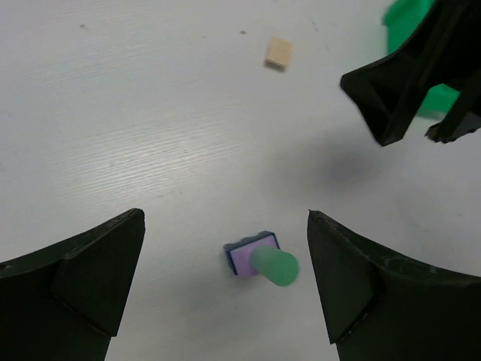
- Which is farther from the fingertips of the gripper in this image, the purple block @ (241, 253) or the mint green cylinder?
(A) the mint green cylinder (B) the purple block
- (B) the purple block
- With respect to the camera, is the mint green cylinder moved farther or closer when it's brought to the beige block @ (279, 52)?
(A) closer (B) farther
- (B) farther
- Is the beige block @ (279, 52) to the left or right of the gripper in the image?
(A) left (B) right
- (B) right
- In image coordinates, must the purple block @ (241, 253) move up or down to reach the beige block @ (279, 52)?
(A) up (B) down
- (A) up
